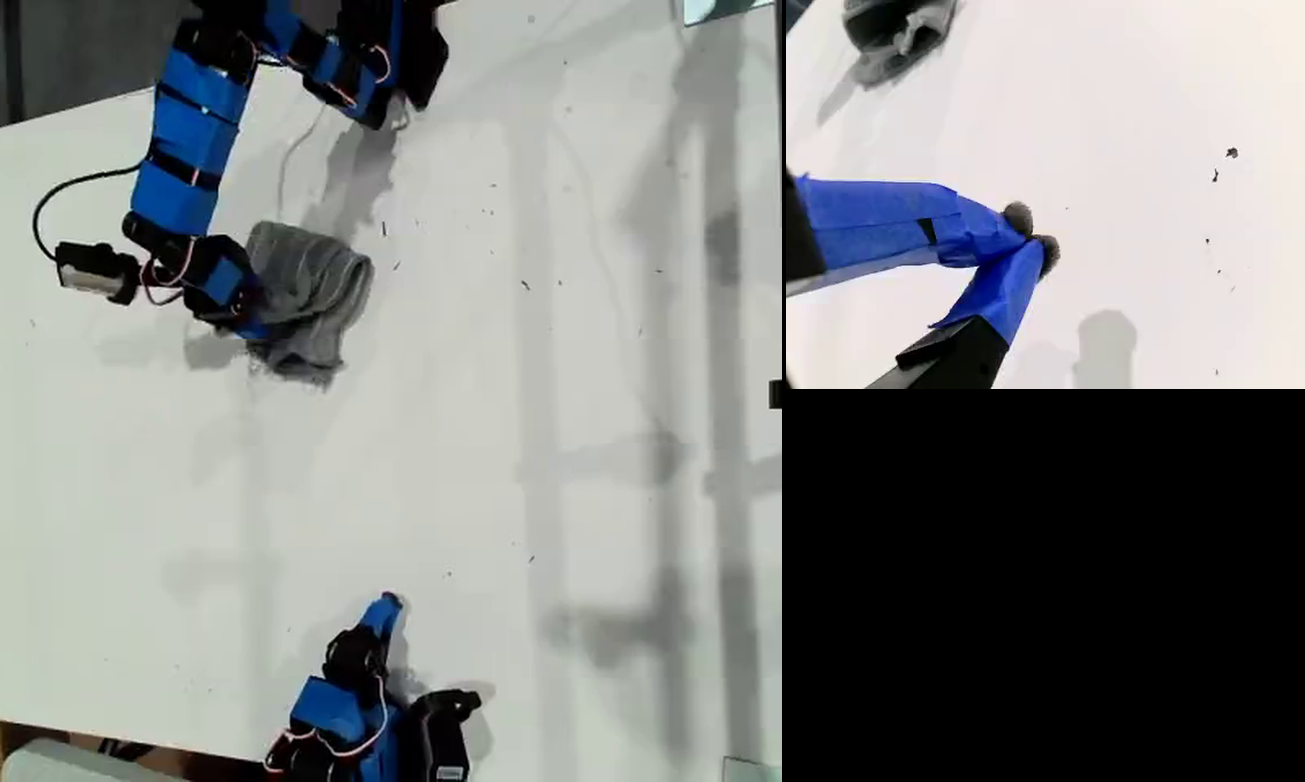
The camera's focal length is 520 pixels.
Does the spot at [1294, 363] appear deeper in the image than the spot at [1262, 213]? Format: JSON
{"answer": false}

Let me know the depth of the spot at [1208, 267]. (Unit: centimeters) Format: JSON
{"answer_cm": 16}

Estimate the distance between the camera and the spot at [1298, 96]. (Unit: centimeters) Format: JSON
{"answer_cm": 17}

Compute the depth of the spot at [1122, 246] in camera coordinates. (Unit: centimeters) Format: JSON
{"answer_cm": 18}

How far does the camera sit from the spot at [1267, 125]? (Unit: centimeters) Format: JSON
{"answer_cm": 17}

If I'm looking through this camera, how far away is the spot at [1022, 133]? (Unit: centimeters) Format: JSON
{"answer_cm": 25}

